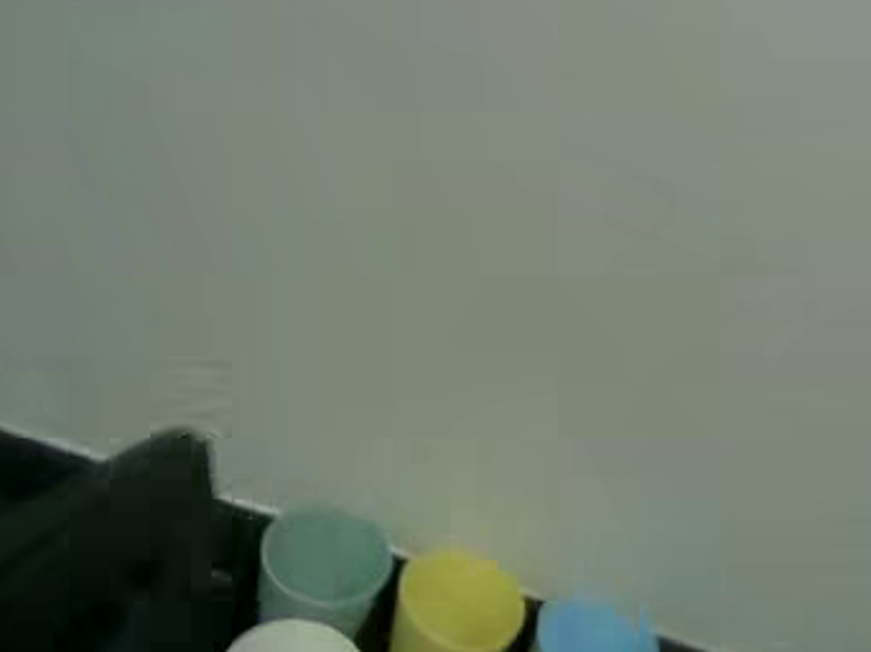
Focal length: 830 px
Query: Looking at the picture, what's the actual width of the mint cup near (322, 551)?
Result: ~0.074 m
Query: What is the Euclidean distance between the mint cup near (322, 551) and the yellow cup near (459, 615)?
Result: ~0.093 m
